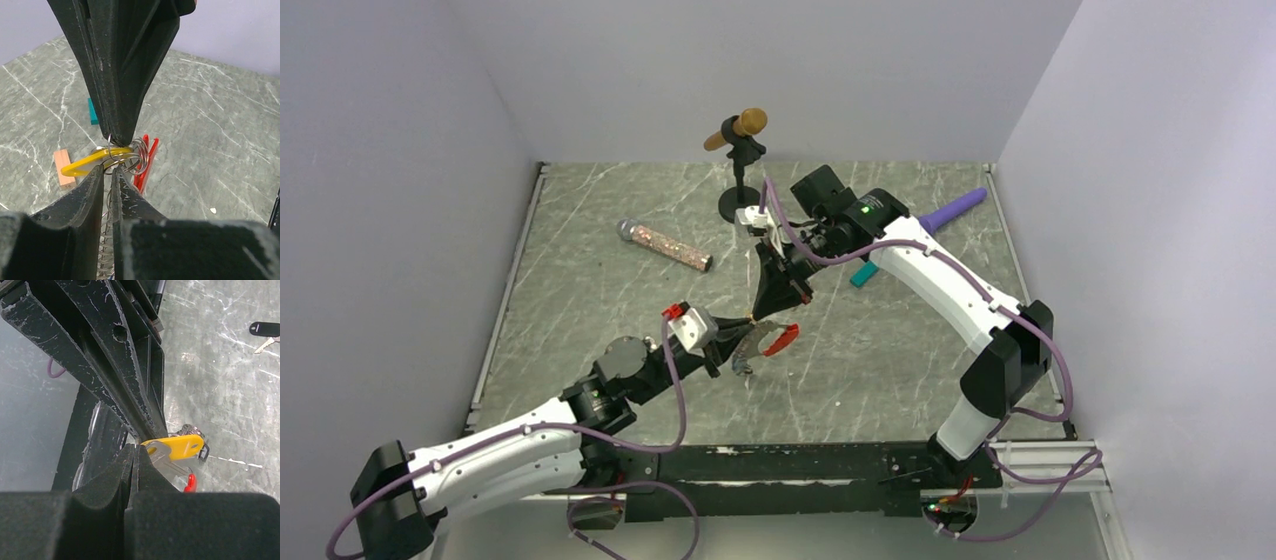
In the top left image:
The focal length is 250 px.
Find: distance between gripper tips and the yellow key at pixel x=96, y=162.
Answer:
approx 1.0 centimeters
